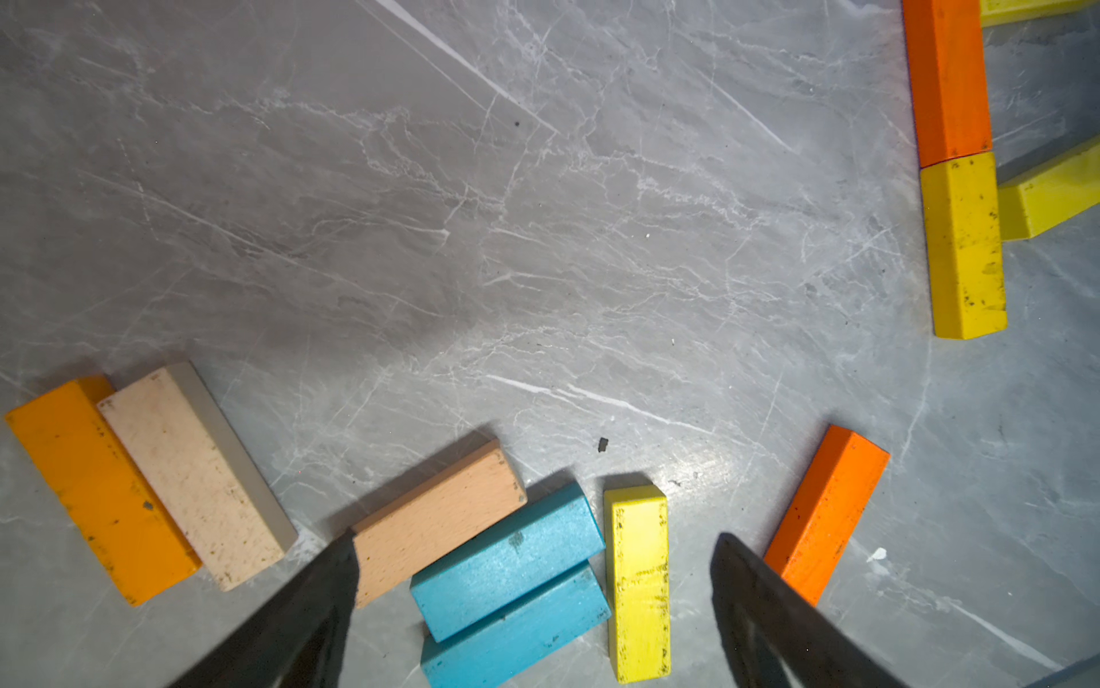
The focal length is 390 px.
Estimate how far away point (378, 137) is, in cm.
17.3
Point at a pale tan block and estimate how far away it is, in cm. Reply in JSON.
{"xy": [196, 474], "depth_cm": 15.8}
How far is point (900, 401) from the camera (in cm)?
22.4
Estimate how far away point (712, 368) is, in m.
0.205
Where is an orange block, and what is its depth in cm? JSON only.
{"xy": [101, 487], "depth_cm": 15.4}
